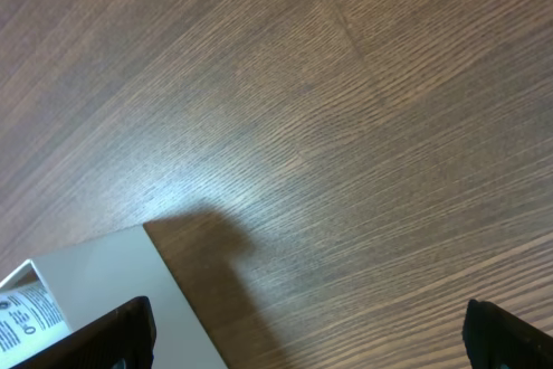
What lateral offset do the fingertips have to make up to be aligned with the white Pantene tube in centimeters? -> 20.4 cm left.
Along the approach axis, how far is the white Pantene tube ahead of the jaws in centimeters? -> About 10.6 cm.
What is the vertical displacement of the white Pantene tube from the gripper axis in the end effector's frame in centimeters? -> 11.6 cm down.
